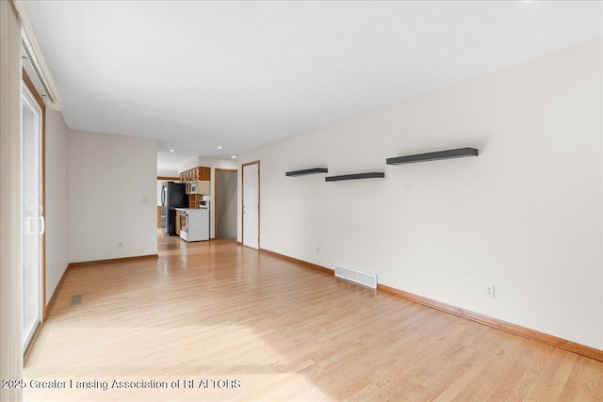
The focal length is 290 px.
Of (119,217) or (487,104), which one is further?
(119,217)

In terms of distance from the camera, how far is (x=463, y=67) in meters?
2.77

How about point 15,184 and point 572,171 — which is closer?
point 15,184

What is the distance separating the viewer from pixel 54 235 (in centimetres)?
363

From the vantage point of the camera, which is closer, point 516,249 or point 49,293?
point 516,249

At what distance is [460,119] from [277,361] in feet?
9.81

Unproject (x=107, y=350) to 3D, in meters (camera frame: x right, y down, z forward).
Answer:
(-1.58, 1.22, 2.36)

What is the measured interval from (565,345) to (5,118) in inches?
162

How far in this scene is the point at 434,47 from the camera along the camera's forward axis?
2412mm

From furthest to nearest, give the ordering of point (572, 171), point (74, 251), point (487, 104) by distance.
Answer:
point (74, 251), point (487, 104), point (572, 171)

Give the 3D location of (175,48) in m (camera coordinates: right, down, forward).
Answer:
(-1.05, -1.27, 2.41)

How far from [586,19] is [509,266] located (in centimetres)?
205

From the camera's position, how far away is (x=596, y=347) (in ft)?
7.48

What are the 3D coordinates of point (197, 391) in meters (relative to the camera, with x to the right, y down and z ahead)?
(-0.68, 1.24, 1.89)

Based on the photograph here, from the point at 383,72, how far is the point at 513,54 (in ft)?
3.60

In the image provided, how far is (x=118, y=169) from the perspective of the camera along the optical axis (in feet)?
18.2

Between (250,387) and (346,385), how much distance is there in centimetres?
65

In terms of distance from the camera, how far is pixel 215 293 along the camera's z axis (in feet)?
12.5

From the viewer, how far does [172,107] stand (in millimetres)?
3908

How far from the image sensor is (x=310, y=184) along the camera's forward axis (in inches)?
209

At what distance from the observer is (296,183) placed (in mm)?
5641

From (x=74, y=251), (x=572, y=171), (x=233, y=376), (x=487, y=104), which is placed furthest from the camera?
(x=74, y=251)

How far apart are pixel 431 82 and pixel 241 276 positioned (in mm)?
3760
